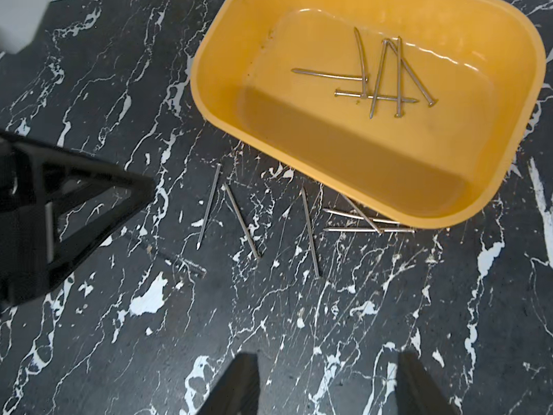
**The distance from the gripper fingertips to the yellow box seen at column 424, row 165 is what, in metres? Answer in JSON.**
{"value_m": 0.217}

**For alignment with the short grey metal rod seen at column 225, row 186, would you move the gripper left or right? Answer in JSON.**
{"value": "left"}

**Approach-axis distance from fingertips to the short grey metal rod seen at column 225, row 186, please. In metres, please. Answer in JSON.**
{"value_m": 0.218}

